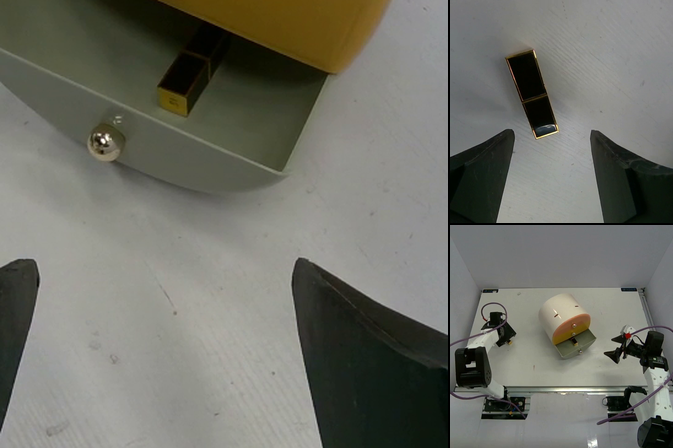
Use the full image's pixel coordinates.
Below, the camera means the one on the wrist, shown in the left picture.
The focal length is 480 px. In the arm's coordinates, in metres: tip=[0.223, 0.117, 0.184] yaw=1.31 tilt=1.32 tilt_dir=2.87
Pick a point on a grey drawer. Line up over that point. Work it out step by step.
Grey drawer: pixel (38, 34)
Where the gripper would land: (162, 357)
Offset right in the picture ≈ -0.090 m
Offset up in the picture ≈ 0.204 m
Picture right, in the arm's axes = (cos(yaw), sin(yaw)) = (cos(1.31), sin(1.31)) = (0.258, 0.966)
Picture up, in the arm's axes = (-sin(yaw), cos(yaw)) = (-0.966, 0.258)
Move = offset right * picture right + offset up * picture up = -0.090 * (0.258, 0.966) + 0.204 * (-0.966, 0.258) = (-0.220, -0.034) m
New position = tip + move = (0.223, 0.117) + (-0.220, -0.034) = (0.003, 0.083) m
Distance to move = sqrt((-0.220)^2 + (-0.034)^2) = 0.223 m
Lined up to begin with (within 0.02 m)? 0.223 >= 0.02, so no
